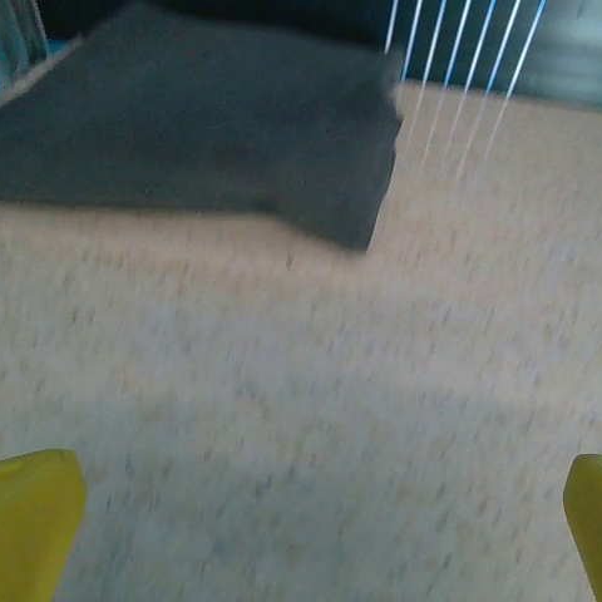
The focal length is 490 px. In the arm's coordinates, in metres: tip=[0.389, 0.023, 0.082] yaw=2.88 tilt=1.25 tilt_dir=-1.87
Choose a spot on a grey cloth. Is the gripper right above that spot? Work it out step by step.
Grey cloth: at (174, 112)
Where the gripper would land: (295, 586)
Gap right in the image ≈ -0.076 m
Gap up in the image ≈ 0.210 m
Image right, in the arm's axes = (cos(yaw), sin(yaw)) = (cos(2.88), sin(2.88)) = (-0.966, 0.259)
Image up, in the arm's axes = (-sin(yaw), cos(yaw)) = (-0.259, -0.966)
Move = gap right × image right + gap up × image up = -0.076 × (-0.966, 0.259) + 0.210 × (-0.259, -0.966) = (0.019, -0.223) m
Goal = tip + move = (0.389, 0.023) + (0.019, -0.223) = (0.408, -0.200) m
Distance to move = √(0.019² + (-0.223)²) = 0.224 m
Lined up (within 0.02 m)? 0.224 ≥ 0.02, so no
